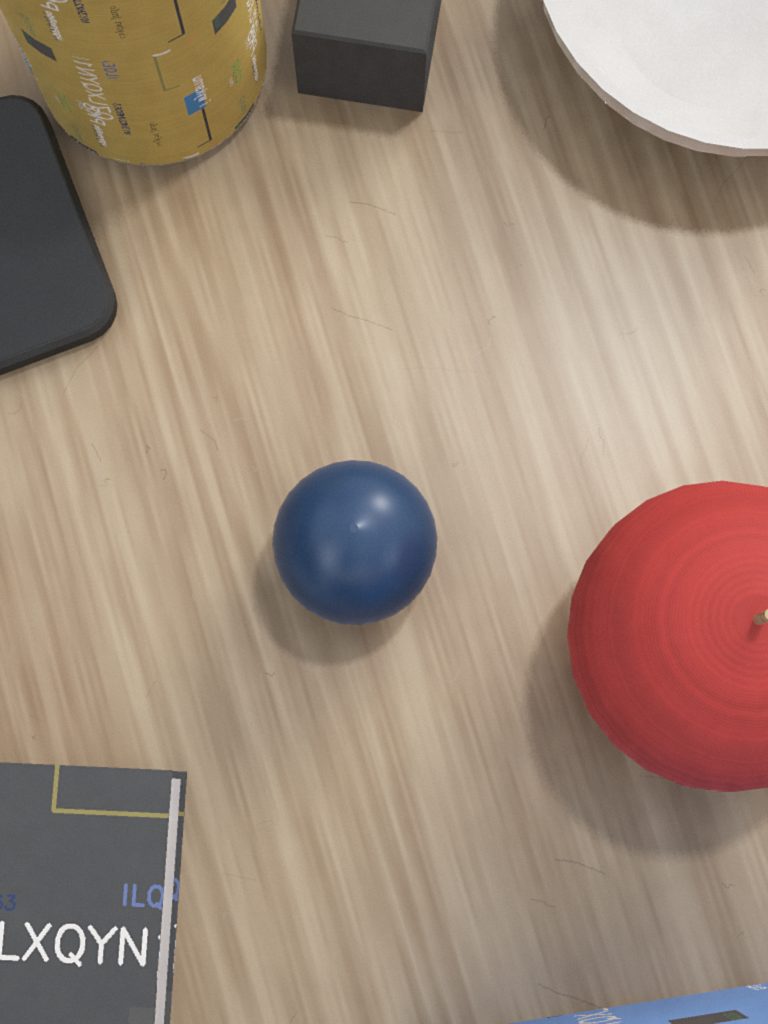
the depth at the ball at <354, 542> in cm?
Answer:
~36.9cm
Pixel <160, 526> closer than 80cm to the lens? Return a boolean.
Answer:
True
the camera and pixel <638, 941> more than 60cm apart? Return a boolean.
Answer:
False
Based on this photo, what's the distance between pixel <759, 729> and the ball at <354, 542> in cm?
Answer:
~10.5cm
Depth check: which is nearer the camera, pixel <717, 826> or pixel <759, 729>?
Answer:
Pixel <759, 729>
Depth of pixel <681, 617> from the viewer in cm?
Answer:
~34.1cm
How far is it from pixel <681, 617> over to pixel <717, 826> in cm?
Answer:
~8.6cm
